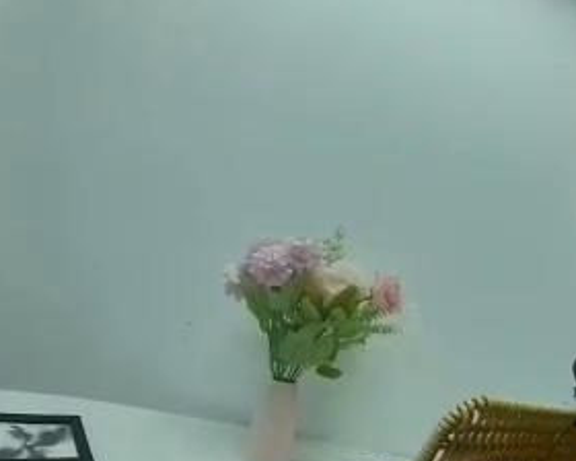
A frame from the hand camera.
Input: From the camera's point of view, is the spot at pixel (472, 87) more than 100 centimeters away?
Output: no
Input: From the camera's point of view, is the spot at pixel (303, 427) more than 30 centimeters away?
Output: yes
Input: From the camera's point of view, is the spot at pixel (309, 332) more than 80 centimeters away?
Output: no
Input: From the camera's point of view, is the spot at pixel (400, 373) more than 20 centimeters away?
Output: yes
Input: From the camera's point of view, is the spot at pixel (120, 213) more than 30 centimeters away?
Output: yes
